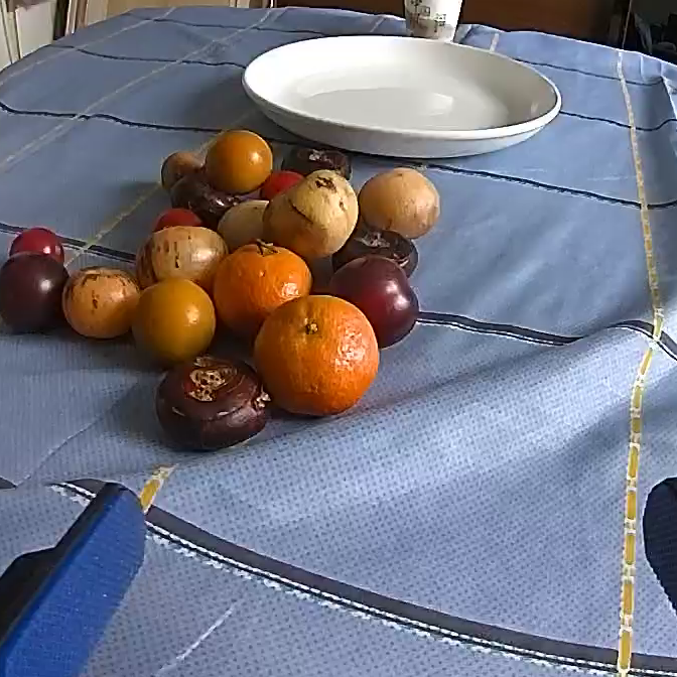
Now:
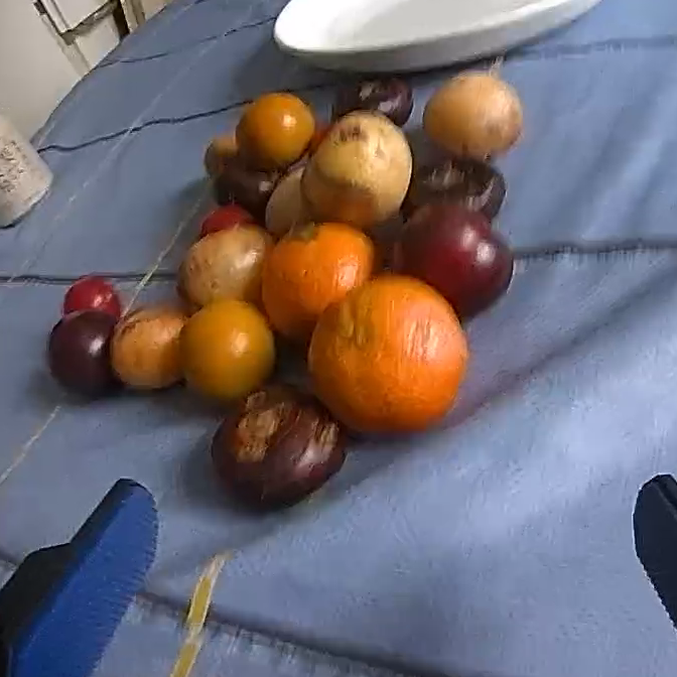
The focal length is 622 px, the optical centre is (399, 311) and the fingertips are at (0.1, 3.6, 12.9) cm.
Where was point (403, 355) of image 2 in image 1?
[339, 351]
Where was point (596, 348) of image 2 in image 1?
[474, 387]
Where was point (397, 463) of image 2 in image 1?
[313, 431]
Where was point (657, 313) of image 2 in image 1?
[521, 374]
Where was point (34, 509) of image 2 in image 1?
out of view
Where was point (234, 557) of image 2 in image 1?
[179, 470]
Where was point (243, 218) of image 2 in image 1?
[198, 222]
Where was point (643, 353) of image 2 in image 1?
[507, 398]
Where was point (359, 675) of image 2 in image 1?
[272, 576]
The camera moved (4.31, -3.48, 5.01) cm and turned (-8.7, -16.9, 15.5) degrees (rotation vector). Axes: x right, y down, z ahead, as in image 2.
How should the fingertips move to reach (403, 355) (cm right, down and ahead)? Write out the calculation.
Same point in image 1: (339, 351)
Lens distortion: small
Without the rotation = (339, 351) rotated by (8.7, 16.9, -15.5) degrees = (523, 246)
Shift in x = 523 - 403 = 120 px
Pixels from centre = 523 - 399 = 124 px
Depth = (focal length · move right - pixels from centre · move ahead) / shift = (622 · 4.31 - 124 · 5.01) / 120 = (2680.82 - 621.24) / 120 = 2059.58 / 120 = 17.2 cm
Right of the camera = (x - centre x) · depth / focal length = (403 - 399) · 17.2 / 622 = 0.1 cm
Down from the camera = (y - centre y) · depth / focal length = (355 - 311) · 17.2 / 622 = 1.2 cm
From the fingertips = (right, down, depth) - fingertips = (0.1, 1.2, 17.2) - (0.1, 3.6, 12.9) = (0.0, -2.4, 4.3) cm
If I closed now, would that point be between the fingertips? no
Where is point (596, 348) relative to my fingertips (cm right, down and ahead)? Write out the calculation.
Same point in image 1: (474, 387)
Lens distortion: small
Without the rotation = (474, 387) rotated by (8.7, 16.9, -15.5) degrees = (677, 244)
Shift in y = 244 - 348 = -104 px
Pixels from centre = 244 - 311 = -67 px
Depth = (focal length · move down - pixels from centre · move ahead) / shift = (622 · (-3.48) - (-67) · 5.01) / (-104) = (-2164.56 - (-335.67)) / (-104) = -1828.89 / (-104) = 17.6 cm
Right of the camera ≈ 5.8 cm
Down from the camera ≈ 1.1 cm
From the fingertips = (right, down, depth) - fingertips = (5.8, 1.1, 17.6) - (0.1, 3.6, 12.9) = (5.7, -2.5, 4.7) cm
If I closed now, would that point be between the fingertips? no
